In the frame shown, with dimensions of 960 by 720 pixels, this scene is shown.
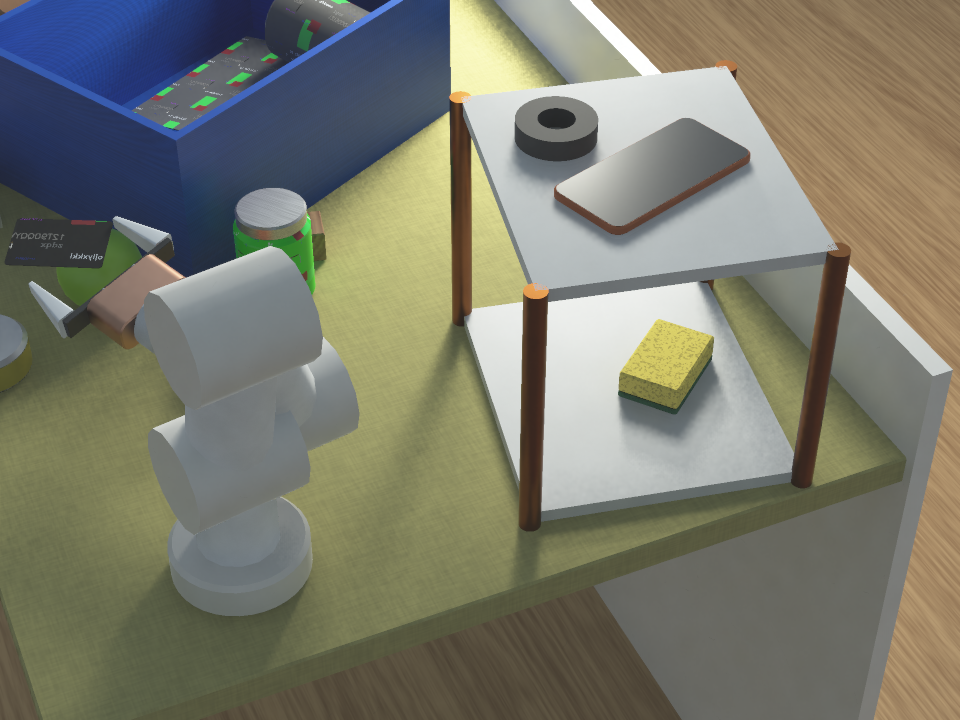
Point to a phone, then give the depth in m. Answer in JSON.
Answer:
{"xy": [651, 175], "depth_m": 1.450}

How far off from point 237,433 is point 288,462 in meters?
0.071

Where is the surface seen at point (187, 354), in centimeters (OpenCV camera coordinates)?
(-19.8, -0.4, 122.2)

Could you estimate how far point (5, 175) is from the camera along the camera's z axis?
6.145ft

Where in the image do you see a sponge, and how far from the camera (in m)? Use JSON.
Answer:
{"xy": [666, 366], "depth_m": 1.603}

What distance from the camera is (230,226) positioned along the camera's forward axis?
1.761 meters

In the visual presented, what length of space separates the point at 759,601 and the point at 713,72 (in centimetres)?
62.8

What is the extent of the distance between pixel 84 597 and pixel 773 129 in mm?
2078

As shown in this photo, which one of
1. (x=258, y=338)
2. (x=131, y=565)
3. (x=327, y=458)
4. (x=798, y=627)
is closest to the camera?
(x=258, y=338)

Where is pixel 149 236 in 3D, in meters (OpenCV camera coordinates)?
(-0.286, -0.107, 1.562)

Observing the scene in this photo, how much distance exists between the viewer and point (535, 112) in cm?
150.1

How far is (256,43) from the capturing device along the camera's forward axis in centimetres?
202.1

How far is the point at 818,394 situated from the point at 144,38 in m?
0.905

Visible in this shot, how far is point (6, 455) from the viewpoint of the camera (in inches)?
62.01

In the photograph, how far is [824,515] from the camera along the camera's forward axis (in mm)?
1744

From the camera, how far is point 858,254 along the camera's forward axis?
9.732 feet

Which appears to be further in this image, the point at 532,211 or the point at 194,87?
the point at 194,87

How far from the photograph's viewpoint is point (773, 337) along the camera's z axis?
66.81 inches

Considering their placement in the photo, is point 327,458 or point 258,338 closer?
point 258,338
